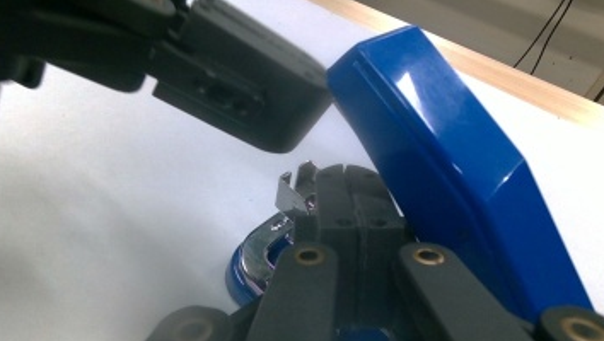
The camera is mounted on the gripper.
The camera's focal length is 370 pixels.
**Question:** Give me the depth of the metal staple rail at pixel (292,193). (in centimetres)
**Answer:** Roughly 11 centimetres.

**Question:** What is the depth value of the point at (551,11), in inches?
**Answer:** The camera is 43 inches from the point at (551,11).

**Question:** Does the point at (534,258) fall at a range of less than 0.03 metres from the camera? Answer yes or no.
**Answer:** No

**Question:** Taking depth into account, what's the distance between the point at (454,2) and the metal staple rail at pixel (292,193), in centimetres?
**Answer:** About 137 centimetres.

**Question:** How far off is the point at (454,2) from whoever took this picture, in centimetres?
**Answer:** Looks like 124 centimetres.

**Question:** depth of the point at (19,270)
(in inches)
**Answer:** It's roughly 5 inches from the lens.

